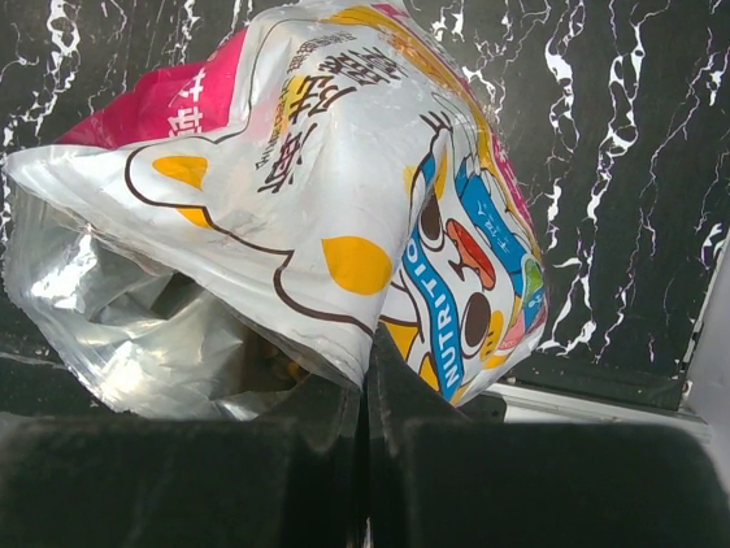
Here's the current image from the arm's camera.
Q: The open foil bag at (343, 183) is less than 200 millimeters from camera, true? True or false?
A: true
Q: The spot at (317, 229) — depth?
A: 119 millimeters
Q: Compare the spot at (303, 295) with the spot at (496, 105): which one is closer to the camera?
A: the spot at (303, 295)
